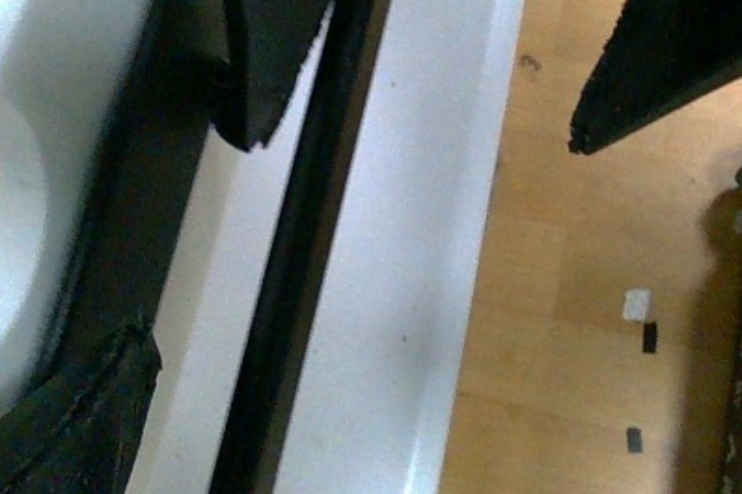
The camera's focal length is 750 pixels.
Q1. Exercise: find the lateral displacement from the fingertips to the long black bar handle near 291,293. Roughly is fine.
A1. Left: 2 centimeters

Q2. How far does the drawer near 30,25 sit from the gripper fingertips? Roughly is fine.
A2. Around 6 centimeters

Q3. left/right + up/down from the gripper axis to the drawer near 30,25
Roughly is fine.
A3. Left: 5 centimeters, then up: 4 centimeters

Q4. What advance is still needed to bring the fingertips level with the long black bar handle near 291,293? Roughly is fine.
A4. Around 1 centimeter

